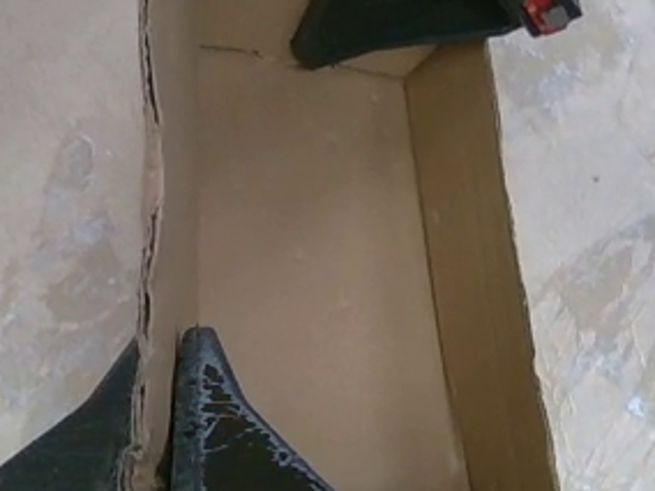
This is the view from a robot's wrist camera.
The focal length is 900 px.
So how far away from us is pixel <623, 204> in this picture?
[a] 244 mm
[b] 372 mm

b

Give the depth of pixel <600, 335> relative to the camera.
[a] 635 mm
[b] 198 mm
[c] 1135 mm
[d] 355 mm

d

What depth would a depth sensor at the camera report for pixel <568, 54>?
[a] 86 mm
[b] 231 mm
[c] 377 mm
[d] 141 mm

c

